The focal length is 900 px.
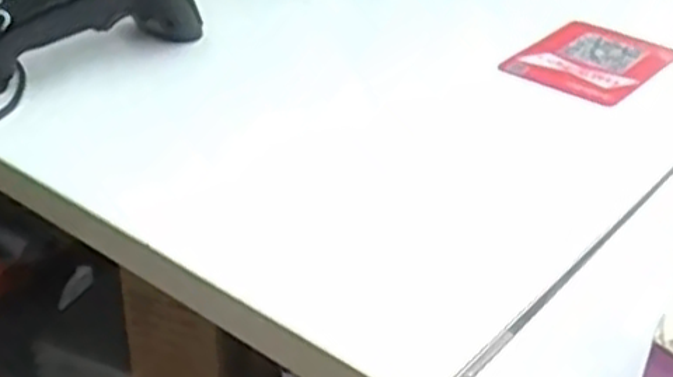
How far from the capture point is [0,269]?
97.0 centimetres

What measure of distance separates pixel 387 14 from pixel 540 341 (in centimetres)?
47.0

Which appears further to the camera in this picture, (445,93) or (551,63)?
(445,93)

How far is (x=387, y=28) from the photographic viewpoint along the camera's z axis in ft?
2.689

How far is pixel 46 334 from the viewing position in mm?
847

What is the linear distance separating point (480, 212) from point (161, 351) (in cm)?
35.8

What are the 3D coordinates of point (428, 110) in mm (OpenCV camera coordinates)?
(88, -75, 860)

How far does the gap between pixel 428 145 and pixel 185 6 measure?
316mm

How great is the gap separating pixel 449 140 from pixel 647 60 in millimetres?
247

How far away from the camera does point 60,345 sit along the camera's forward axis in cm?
83.7

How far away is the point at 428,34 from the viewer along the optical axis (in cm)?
82.6

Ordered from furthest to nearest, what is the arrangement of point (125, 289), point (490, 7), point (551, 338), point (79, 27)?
point (490, 7), point (125, 289), point (79, 27), point (551, 338)

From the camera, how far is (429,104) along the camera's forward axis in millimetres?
856

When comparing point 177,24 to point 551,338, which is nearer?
point 551,338

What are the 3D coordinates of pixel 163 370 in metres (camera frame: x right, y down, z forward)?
(-0.136, 0.144, 0.714)

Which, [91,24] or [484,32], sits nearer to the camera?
[91,24]

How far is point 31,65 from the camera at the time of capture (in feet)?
2.012

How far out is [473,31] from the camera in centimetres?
82.2

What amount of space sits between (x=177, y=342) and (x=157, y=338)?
2.2 centimetres

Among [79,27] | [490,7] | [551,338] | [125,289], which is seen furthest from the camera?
[490,7]

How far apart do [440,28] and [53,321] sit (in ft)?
1.486

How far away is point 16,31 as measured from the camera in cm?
58.9

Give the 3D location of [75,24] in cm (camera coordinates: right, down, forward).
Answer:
(-17.7, -11.1, 61.4)
